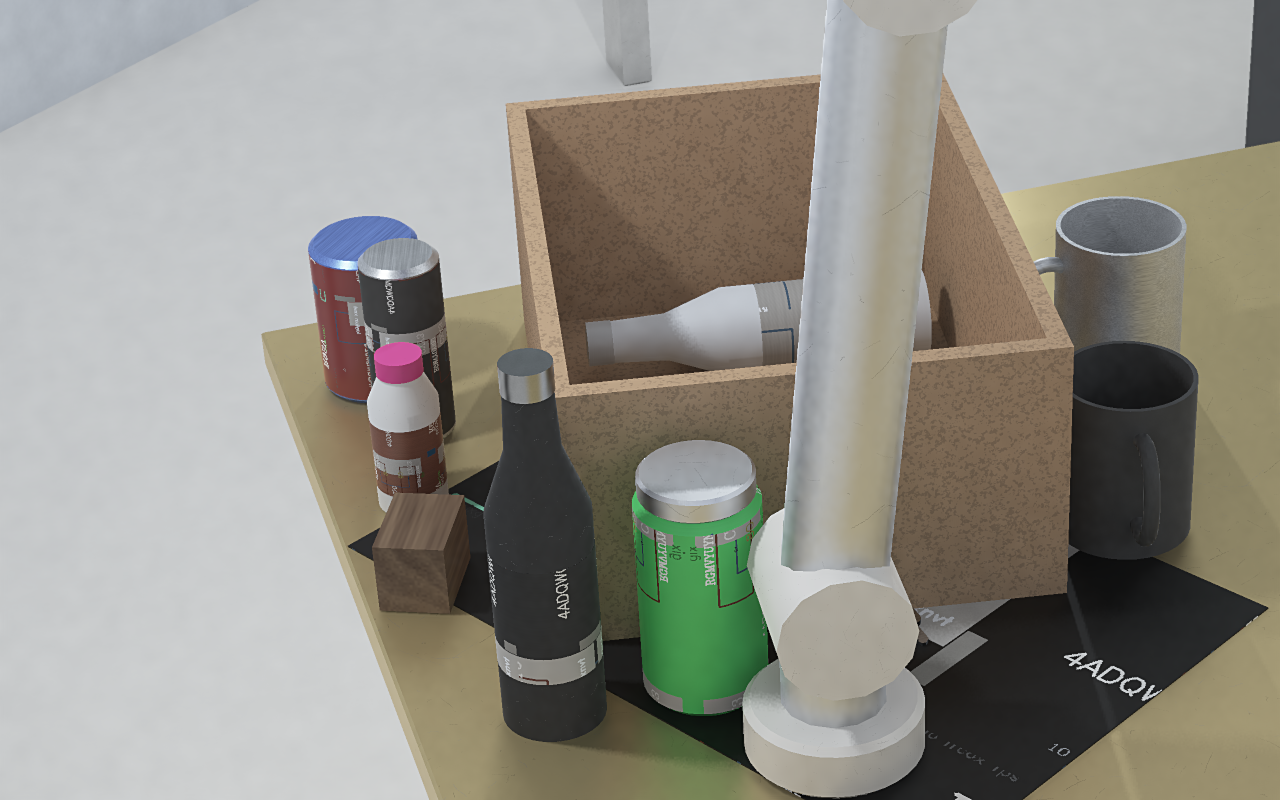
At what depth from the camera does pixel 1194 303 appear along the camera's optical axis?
198.6 cm

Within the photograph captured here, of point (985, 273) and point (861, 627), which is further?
point (985, 273)

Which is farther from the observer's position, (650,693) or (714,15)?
(714,15)

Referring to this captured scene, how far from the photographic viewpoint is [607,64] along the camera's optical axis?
4.55m

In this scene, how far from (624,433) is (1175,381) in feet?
1.18

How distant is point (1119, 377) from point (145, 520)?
1.94 meters

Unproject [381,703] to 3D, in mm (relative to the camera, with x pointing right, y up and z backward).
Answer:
(-285, -334, -3108)

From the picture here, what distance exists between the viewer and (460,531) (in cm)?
172.7

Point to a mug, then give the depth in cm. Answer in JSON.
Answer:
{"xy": [1131, 449], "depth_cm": 167.6}

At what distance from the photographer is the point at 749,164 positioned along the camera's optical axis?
1.96 m

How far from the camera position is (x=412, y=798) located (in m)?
2.96

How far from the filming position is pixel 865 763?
59.89 inches

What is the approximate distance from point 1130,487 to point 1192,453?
0.05 m

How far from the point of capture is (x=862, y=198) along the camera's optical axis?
1.37 meters

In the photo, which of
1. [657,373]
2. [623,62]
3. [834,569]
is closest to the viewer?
[834,569]

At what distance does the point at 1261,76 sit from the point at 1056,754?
102.04 inches

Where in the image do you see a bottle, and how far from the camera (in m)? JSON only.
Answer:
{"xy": [405, 425], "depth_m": 1.765}

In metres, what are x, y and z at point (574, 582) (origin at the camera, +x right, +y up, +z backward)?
(-0.036, -0.100, -1.546)

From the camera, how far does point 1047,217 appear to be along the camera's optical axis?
2.11m
